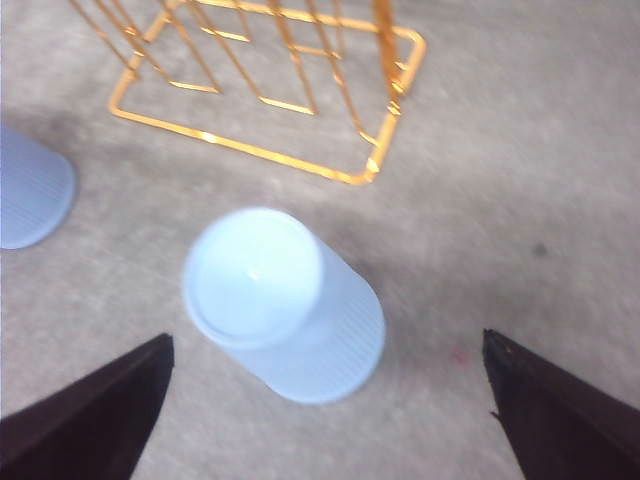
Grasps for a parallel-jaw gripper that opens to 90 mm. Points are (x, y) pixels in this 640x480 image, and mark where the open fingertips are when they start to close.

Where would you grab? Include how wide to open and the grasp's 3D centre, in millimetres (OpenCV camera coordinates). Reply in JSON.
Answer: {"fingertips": [[230, 382], [346, 240]], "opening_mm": 79, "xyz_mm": [-17, 30, 198]}

